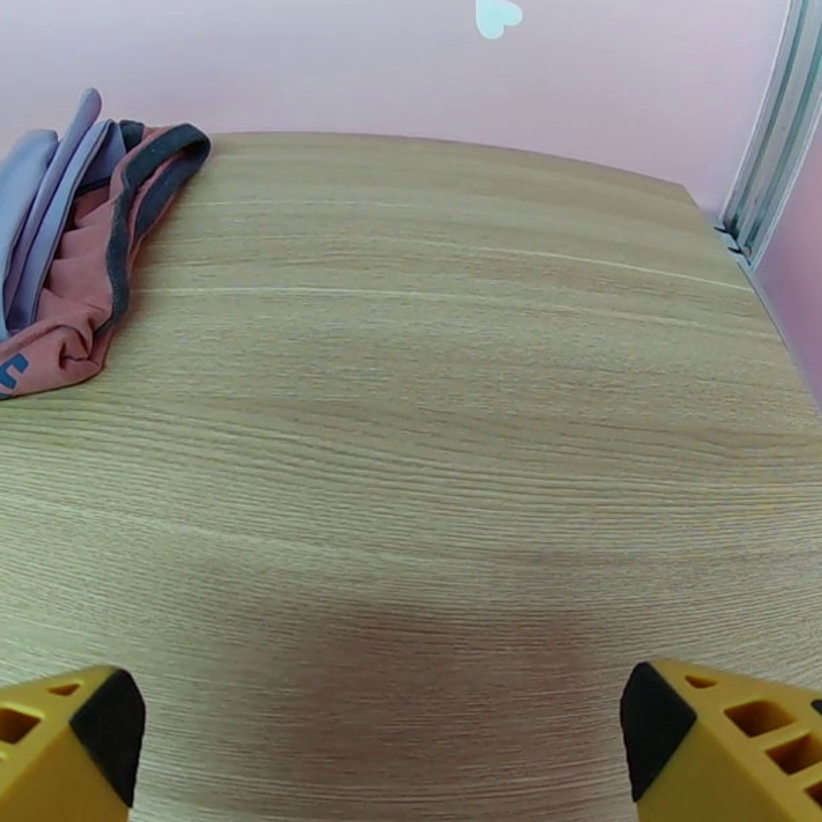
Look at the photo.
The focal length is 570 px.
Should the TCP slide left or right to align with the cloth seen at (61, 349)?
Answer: Left.
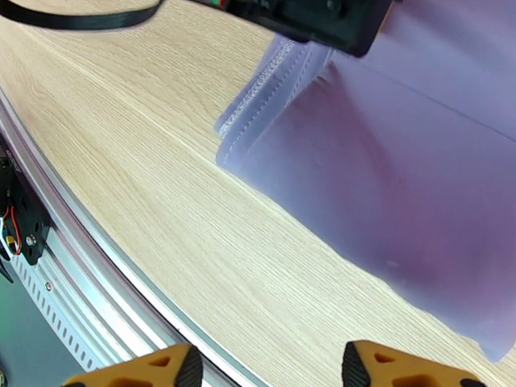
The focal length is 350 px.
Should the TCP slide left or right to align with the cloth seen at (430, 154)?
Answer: Right.
